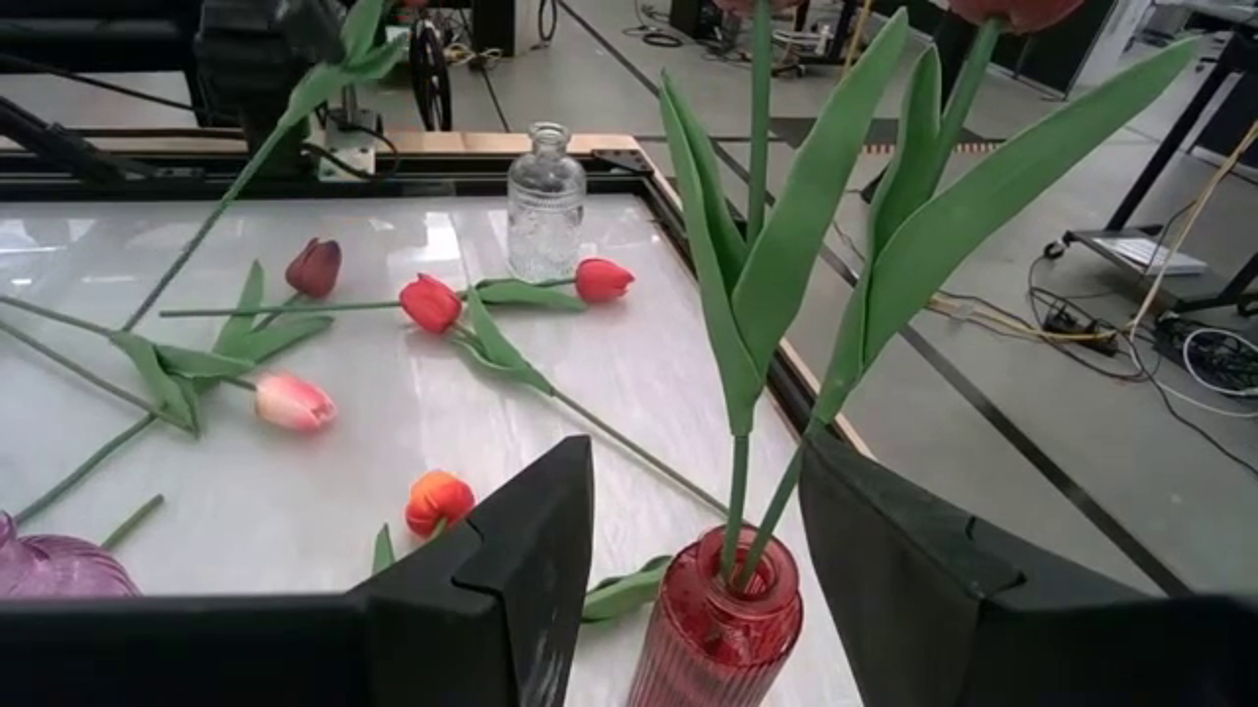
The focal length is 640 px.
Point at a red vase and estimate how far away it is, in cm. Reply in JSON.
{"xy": [718, 627], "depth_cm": 20.8}
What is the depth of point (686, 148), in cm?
14.5
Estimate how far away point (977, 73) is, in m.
0.15
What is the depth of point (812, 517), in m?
0.10
